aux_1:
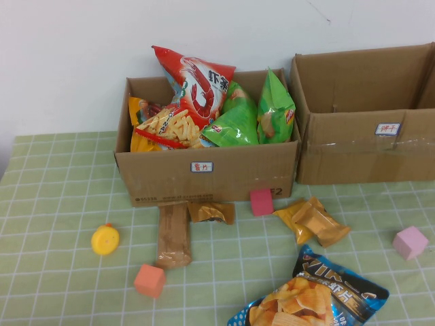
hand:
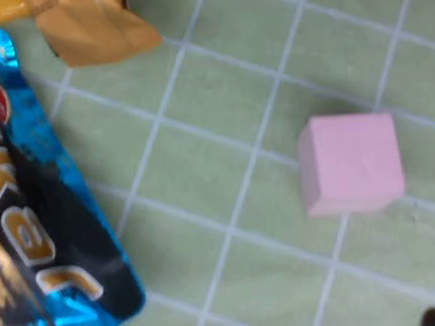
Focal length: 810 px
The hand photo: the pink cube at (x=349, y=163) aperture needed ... 0.047 m.
